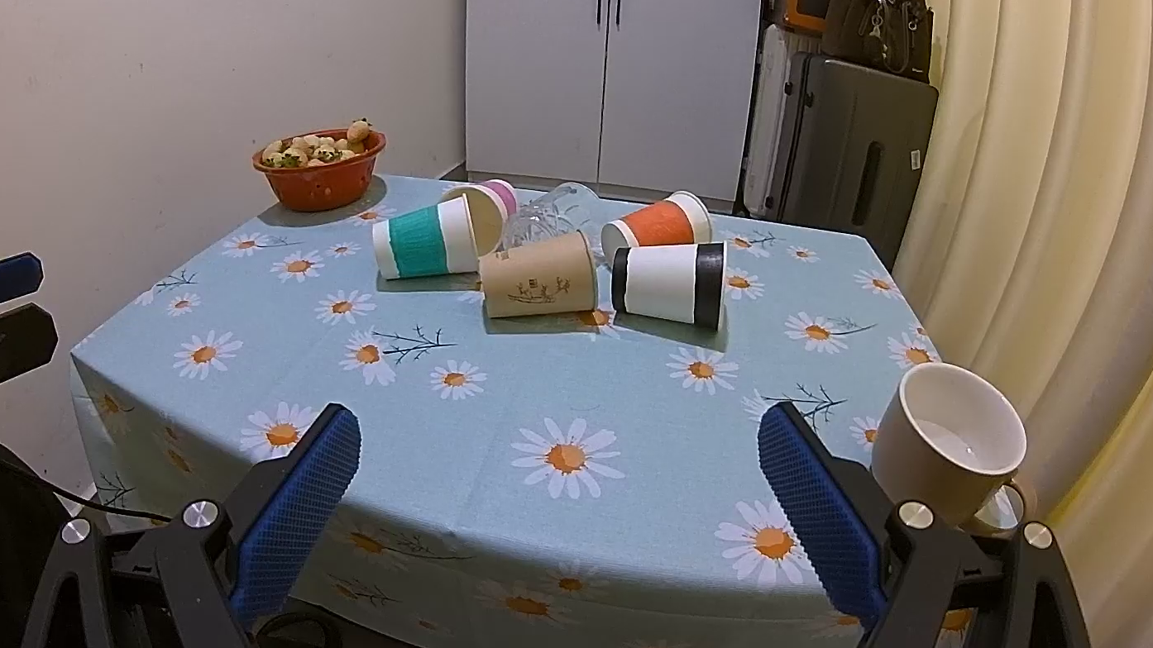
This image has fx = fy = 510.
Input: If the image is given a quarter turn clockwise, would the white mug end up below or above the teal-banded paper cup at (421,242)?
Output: below
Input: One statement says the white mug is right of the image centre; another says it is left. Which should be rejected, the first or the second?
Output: the second
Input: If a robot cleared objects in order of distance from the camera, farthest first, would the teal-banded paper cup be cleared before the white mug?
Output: yes
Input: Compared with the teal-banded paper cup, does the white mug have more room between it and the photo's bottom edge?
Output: no
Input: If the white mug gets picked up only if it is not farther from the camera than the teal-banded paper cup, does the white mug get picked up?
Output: yes
